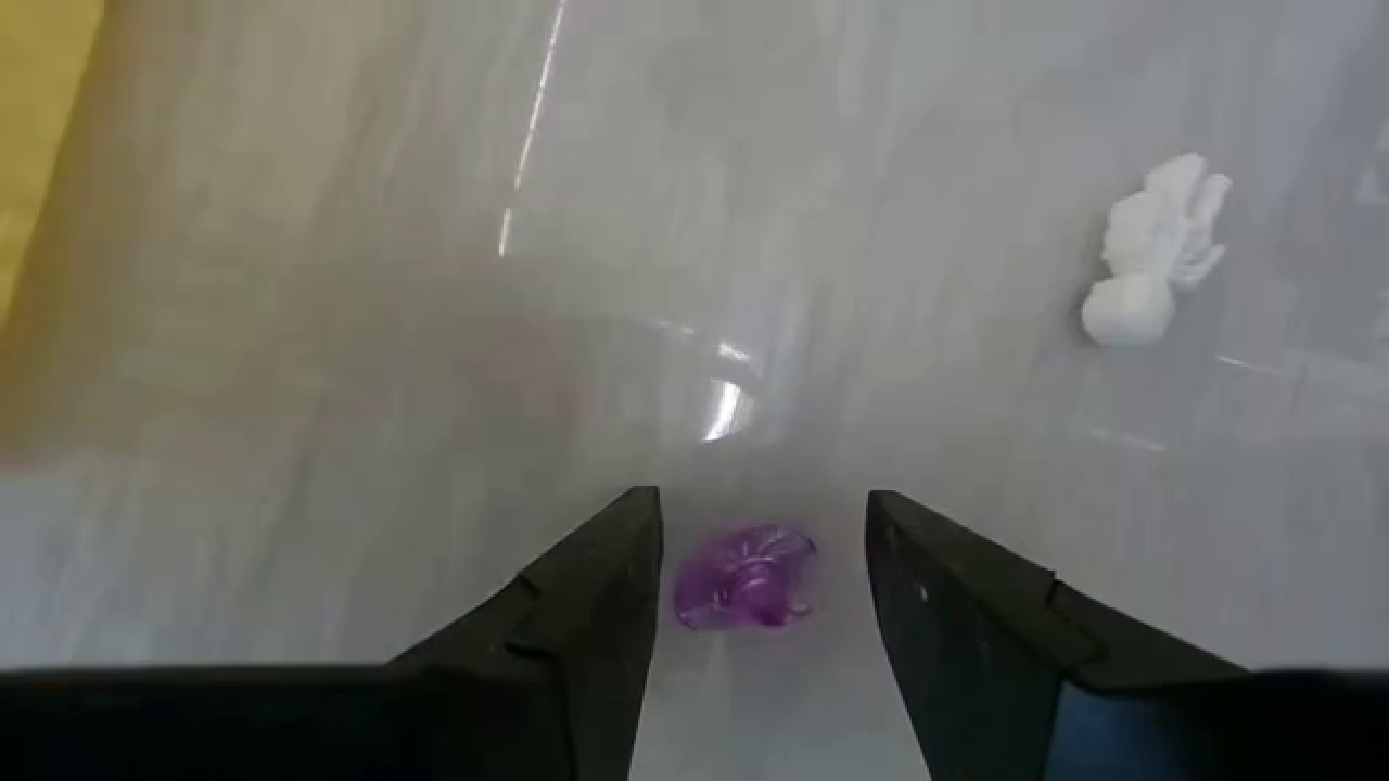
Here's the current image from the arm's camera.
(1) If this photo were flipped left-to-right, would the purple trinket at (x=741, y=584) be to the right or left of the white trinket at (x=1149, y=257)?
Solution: right
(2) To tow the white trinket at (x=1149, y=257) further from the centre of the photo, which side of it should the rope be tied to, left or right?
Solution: right
